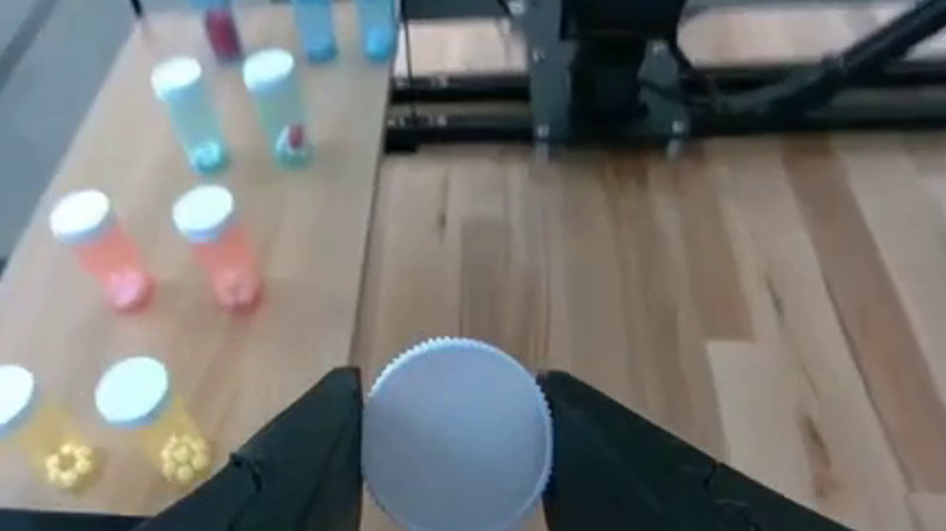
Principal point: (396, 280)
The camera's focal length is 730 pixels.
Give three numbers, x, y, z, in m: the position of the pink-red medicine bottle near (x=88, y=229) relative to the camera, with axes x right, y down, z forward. (-0.134, -0.022, 0.317)
